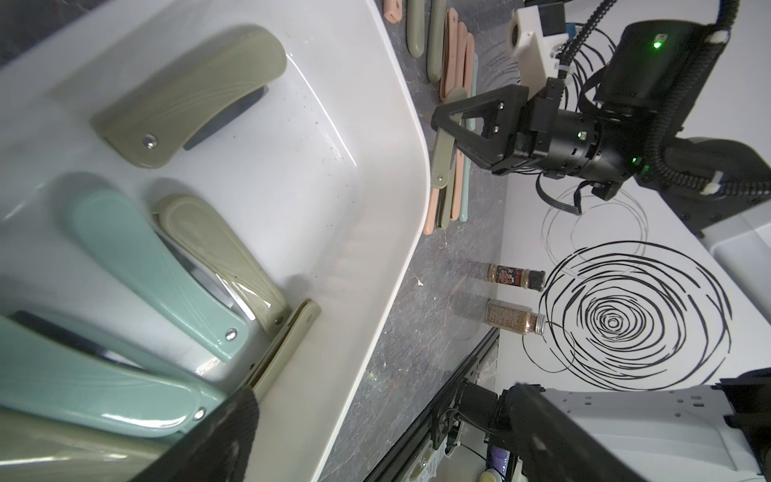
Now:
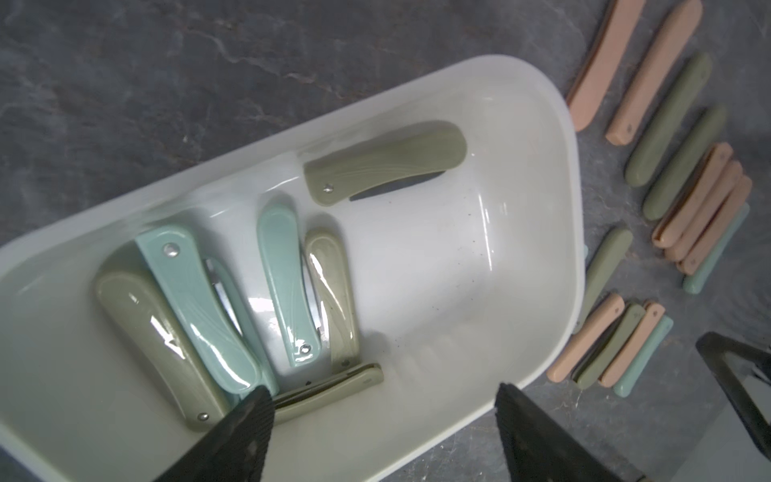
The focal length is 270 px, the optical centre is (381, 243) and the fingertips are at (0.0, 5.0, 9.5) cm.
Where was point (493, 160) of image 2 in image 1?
[314, 57]
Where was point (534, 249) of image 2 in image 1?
[383, 128]
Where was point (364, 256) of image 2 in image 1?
[235, 207]
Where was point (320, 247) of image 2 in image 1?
[183, 216]
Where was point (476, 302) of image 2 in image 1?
[358, 202]
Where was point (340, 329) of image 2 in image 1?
[257, 292]
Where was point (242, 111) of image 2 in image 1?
out of view
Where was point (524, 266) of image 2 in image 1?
[381, 148]
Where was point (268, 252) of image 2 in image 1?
[115, 257]
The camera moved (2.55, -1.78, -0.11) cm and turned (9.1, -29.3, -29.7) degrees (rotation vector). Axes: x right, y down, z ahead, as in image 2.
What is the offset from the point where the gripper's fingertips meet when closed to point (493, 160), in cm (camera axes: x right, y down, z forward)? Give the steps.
In image 1: (314, 57)
Lens distortion: small, but non-square pixels can throw off triangulation
Depth ≈ 17.5 cm
Right of the camera ≈ 7.3 cm
Down from the camera ≈ -5.0 cm
From the fingertips = (right, down, depth) − fingertips = (7.3, -5.0, 17.5) − (0.0, 5.0, 9.5) = (7.3, -10.0, 8.0) cm
Between the fingers? no
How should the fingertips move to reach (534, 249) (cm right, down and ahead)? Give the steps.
In image 1: (383, 128)
Lens distortion: small, but non-square pixels can throw off triangulation
Depth ≈ 16.8 cm
Right of the camera = (x − centre x) × depth ÷ focal length = (534 − 381) × 16.8 ÷ 270 = 9.5 cm
Down from the camera = (y − centre y) × depth ÷ focal length = (249 − 243) × 16.8 ÷ 270 = 0.4 cm
From the fingertips = (right, down, depth) − fingertips = (9.5, 0.4, 16.8) − (0.0, 5.0, 9.5) = (9.5, -4.6, 7.3) cm
Between the fingers? no
